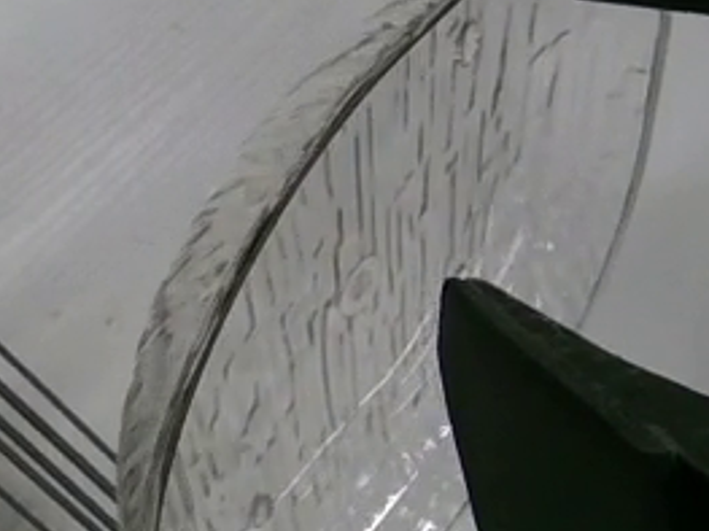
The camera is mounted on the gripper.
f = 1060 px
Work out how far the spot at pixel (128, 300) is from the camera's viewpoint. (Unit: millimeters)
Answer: ~379 mm
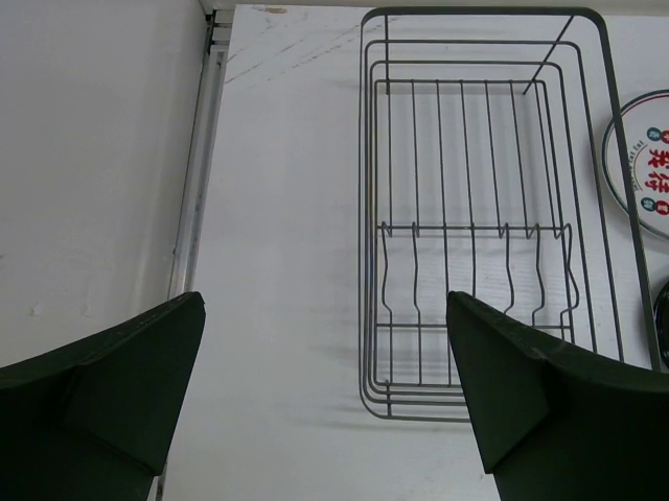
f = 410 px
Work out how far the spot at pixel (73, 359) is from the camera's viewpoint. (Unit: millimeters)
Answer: ~86 mm
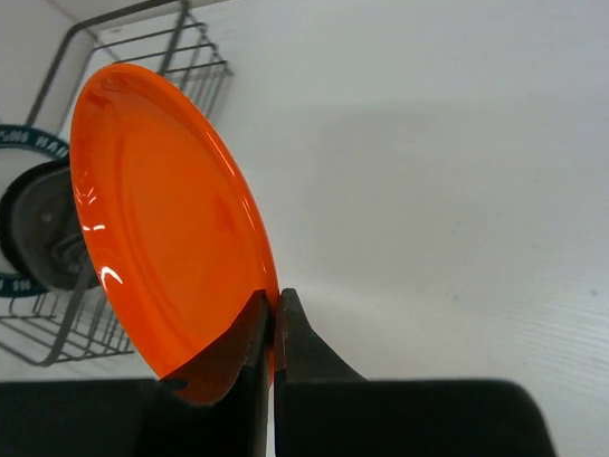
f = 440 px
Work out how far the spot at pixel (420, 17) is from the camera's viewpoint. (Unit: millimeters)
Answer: ~442 mm
